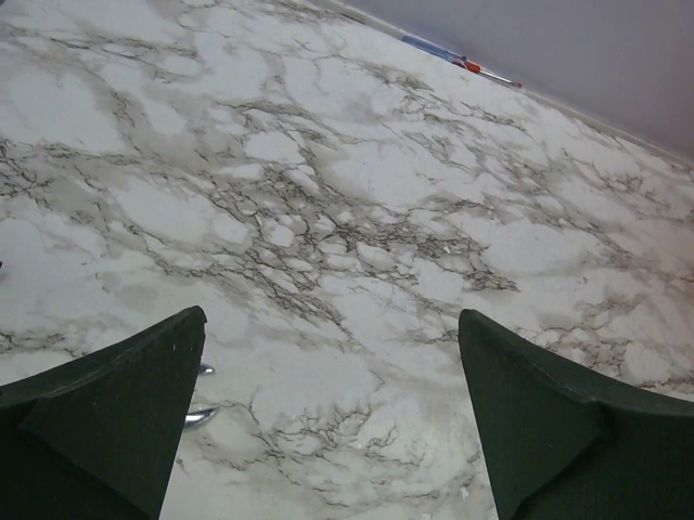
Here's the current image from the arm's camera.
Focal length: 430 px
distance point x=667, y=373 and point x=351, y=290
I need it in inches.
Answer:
15.1 inches
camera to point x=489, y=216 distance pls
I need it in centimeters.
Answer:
48.1 centimeters
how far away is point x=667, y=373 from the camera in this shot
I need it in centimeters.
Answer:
47.5 centimeters
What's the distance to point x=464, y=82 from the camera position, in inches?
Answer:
22.6 inches
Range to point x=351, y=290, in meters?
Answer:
0.380 meters
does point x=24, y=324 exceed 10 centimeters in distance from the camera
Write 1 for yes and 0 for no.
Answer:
1
